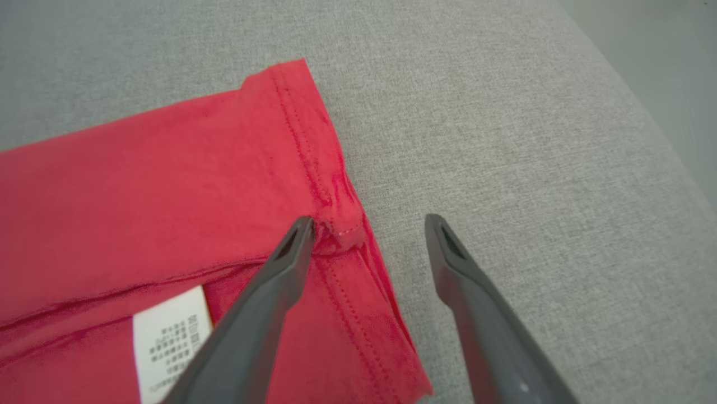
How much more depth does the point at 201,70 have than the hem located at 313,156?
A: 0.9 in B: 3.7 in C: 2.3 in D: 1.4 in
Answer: D
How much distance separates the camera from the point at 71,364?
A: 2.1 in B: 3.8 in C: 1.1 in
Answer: B
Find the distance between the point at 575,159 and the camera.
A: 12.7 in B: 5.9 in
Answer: B
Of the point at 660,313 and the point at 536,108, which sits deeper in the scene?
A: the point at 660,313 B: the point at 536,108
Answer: B
